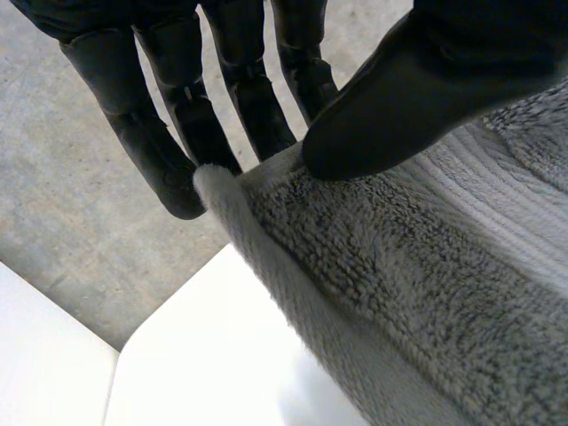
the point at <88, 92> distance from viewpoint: 0.48 m
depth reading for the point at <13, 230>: 0.48 m
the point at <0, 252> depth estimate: 0.48 m
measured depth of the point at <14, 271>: 0.49 m
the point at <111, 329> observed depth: 0.55 m
